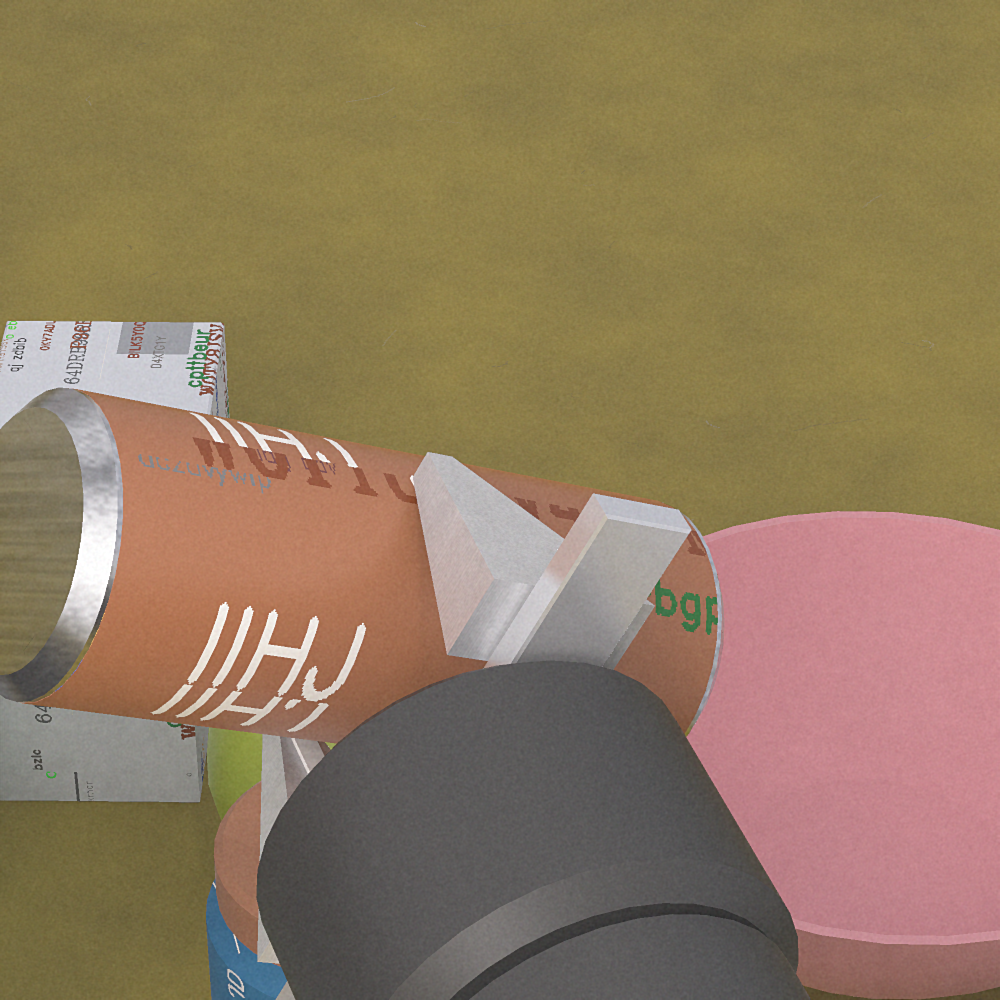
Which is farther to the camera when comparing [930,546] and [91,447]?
[930,546]

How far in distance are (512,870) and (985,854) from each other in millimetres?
392

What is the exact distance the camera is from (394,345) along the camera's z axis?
3.456 ft

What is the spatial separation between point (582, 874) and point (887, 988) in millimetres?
306

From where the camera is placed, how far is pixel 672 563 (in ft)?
1.915

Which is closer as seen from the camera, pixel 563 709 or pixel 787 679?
pixel 563 709

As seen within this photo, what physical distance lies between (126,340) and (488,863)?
45.9 cm

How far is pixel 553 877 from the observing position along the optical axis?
474mm

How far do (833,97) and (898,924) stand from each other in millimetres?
450

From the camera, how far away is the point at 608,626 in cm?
51.7

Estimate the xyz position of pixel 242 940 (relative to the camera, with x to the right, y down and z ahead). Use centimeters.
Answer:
(-5.5, 9.4, 68.7)

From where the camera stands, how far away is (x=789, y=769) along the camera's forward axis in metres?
0.871

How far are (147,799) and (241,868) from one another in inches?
7.22

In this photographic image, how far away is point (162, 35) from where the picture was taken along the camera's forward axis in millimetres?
1231

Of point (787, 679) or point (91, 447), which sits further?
point (787, 679)

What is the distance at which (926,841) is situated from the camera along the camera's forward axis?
2.787 ft

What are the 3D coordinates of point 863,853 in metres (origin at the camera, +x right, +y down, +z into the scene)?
(0.096, 0.093, 0.846)

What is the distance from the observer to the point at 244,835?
696 millimetres

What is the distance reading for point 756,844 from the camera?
0.849 m

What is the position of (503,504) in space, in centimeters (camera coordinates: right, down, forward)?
(0.1, 0.1, 54.4)

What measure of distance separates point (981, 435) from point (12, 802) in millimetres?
334
